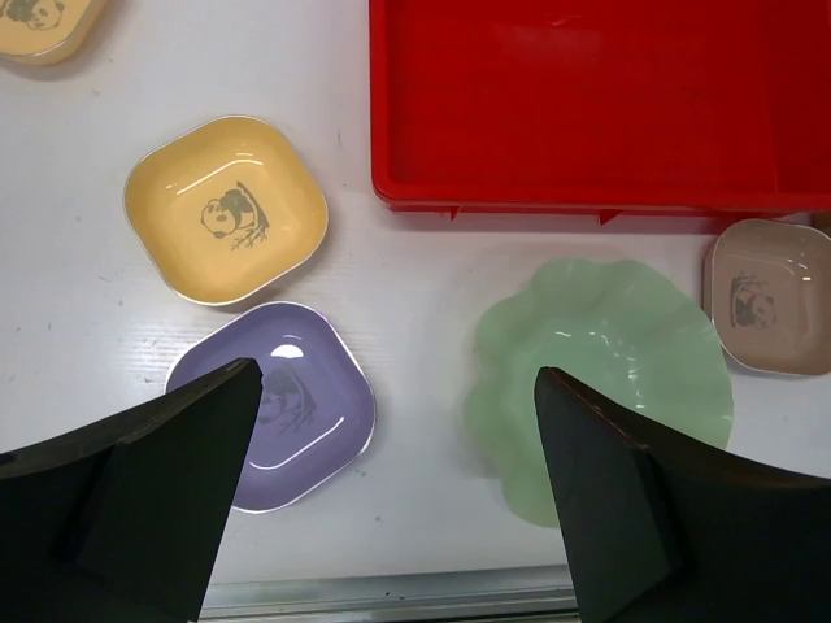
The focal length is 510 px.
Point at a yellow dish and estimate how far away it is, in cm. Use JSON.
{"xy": [226, 207], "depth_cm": 44.1}
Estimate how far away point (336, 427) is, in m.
0.43
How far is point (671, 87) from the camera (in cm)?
52.1
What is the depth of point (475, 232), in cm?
47.1
